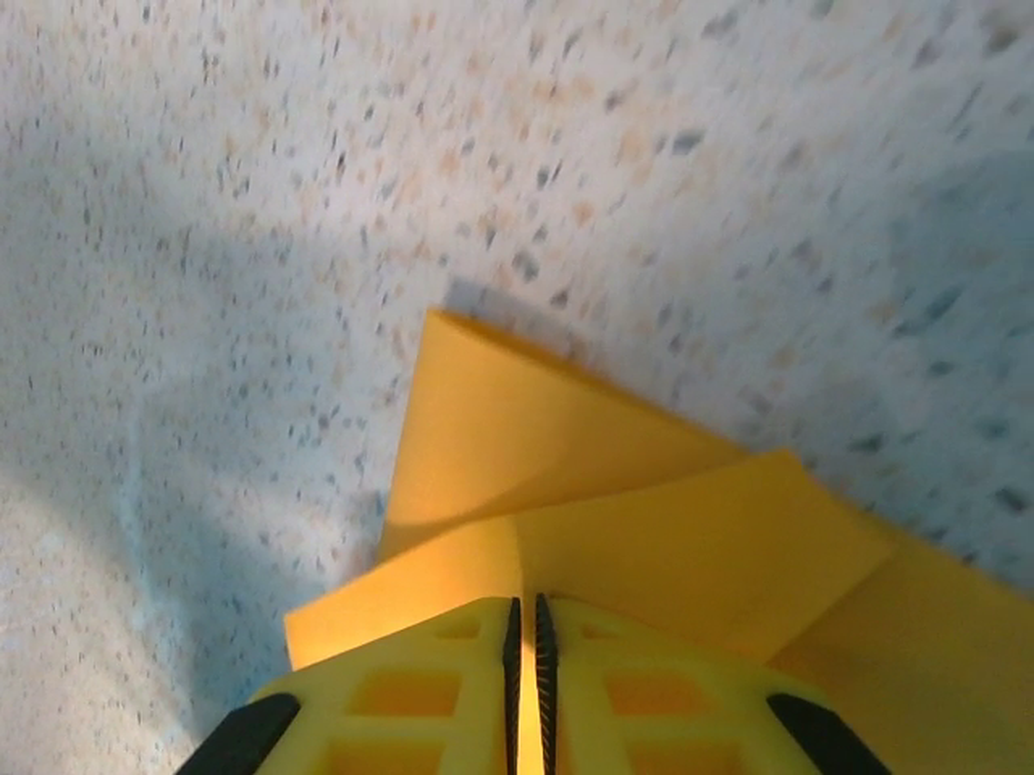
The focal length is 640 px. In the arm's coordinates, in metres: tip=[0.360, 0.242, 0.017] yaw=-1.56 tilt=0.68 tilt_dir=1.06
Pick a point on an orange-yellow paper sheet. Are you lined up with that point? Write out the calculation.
Orange-yellow paper sheet: pixel (766, 569)
Where the gripper would land if lowered straight down: (533, 625)
Error right in the image: about 0.033 m
Error up in the image: about 0.017 m
Image right, in the arm's axes = (cos(yaw), sin(yaw)) = (cos(-1.56), sin(-1.56)) = (0.011, -1.000)
Image up, in the arm's axes = (-sin(yaw), cos(yaw)) = (1.000, 0.011)
Move = error right * image right + error up * image up = 0.033 * (0.011, -1.000) + 0.017 * (1.000, 0.011) = (0.017, -0.033) m
New position = tip + move = (0.360, 0.242) + (0.017, -0.033) = (0.377, 0.209) m
Length of the move = sqrt(0.017^2 + (-0.033)^2) = 0.037 m
Lined up (within 0.02 m)? 0.037 >= 0.02, so no
